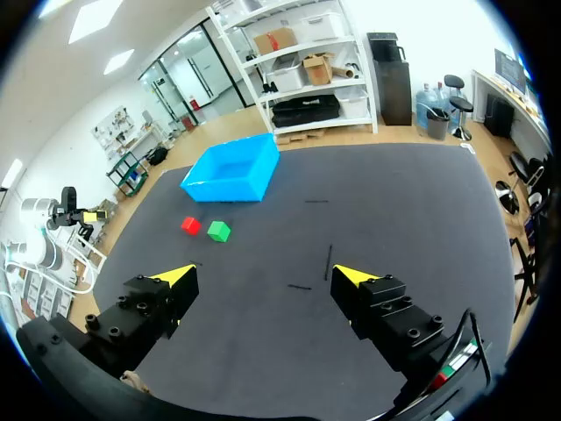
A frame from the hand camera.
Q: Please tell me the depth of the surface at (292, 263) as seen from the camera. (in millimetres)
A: Around 283 millimetres
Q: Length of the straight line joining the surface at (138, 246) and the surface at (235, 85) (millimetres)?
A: Around 3707 millimetres
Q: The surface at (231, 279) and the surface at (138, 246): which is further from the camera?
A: The surface at (138, 246)
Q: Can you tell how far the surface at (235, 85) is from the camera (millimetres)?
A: Around 3157 millimetres
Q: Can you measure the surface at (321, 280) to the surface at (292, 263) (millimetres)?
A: Around 56 millimetres
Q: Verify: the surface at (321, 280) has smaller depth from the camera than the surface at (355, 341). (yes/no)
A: No
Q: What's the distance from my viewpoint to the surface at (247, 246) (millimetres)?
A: Around 338 millimetres
